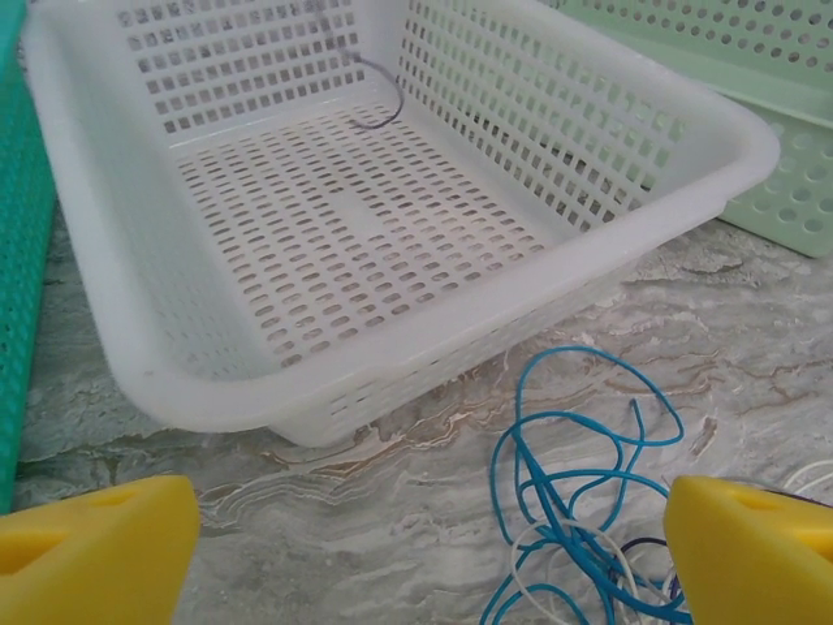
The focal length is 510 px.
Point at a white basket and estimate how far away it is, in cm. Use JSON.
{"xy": [296, 270], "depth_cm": 29.6}
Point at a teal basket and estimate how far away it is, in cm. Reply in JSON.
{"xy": [27, 189], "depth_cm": 27.8}
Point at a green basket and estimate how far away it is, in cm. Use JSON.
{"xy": [762, 52], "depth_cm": 45.7}
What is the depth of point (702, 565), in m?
0.08
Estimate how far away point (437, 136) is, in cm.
38.2
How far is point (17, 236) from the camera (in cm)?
25.2
